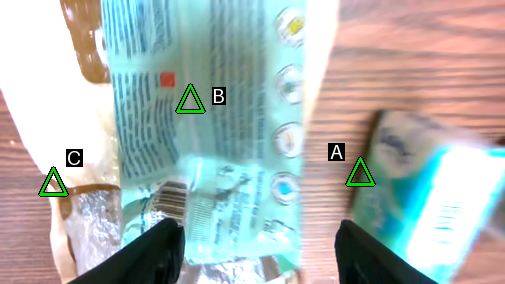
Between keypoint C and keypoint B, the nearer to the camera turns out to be keypoint B.
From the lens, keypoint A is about one hundred forty-six millimetres away.
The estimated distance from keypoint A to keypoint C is one hundred fifty-three millimetres.
